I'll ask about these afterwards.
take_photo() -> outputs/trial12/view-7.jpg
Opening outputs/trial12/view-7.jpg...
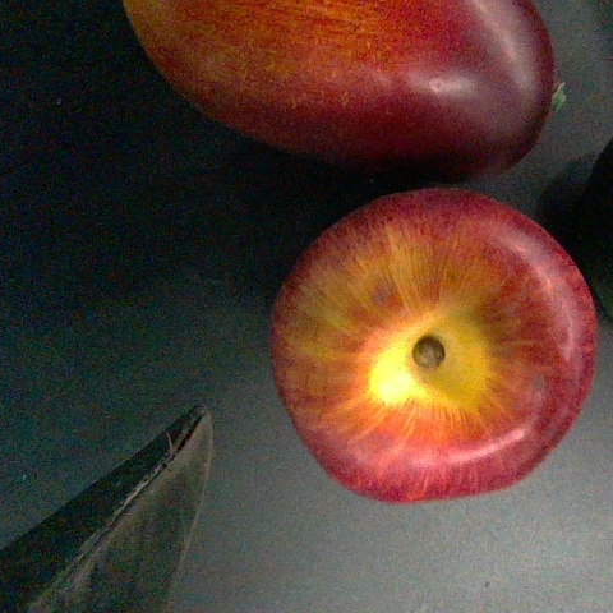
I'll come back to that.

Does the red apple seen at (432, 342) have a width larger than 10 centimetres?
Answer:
No.
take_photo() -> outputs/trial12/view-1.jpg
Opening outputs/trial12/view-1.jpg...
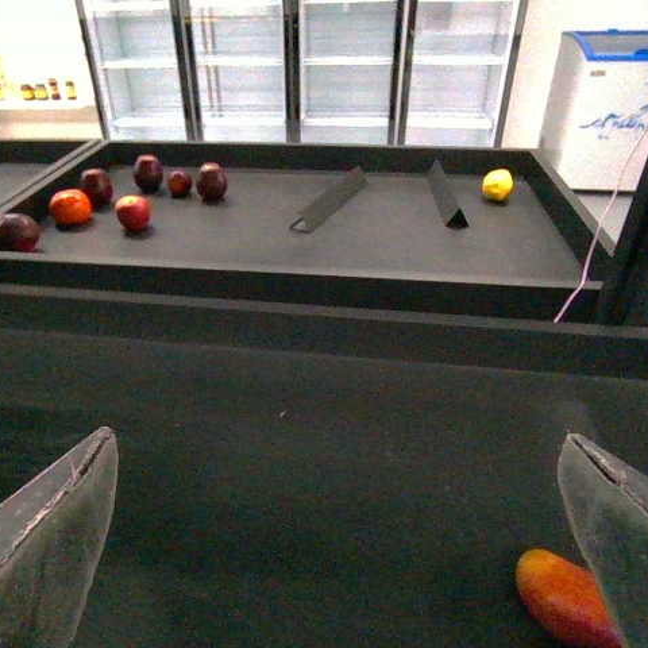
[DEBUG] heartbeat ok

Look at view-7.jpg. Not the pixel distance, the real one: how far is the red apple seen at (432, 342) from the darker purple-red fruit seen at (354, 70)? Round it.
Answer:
Straight line: 6 centimetres.
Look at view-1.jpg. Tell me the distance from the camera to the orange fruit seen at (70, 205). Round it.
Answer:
I'd say 120 centimetres.
